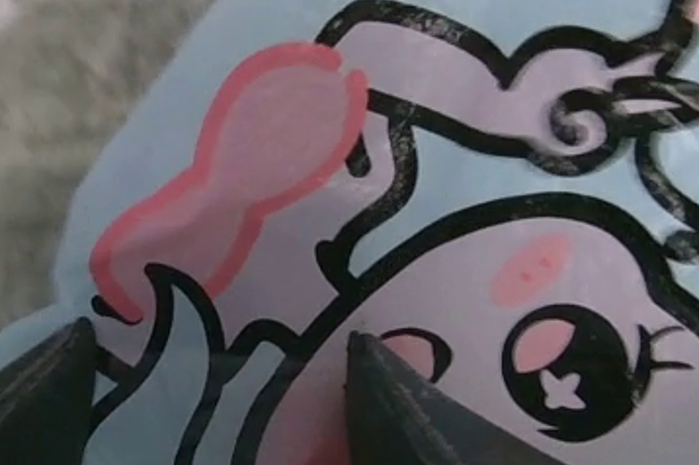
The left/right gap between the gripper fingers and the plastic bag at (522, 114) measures 5.9 centimetres right.
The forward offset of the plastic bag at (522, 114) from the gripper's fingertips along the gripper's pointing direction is 3.6 centimetres.
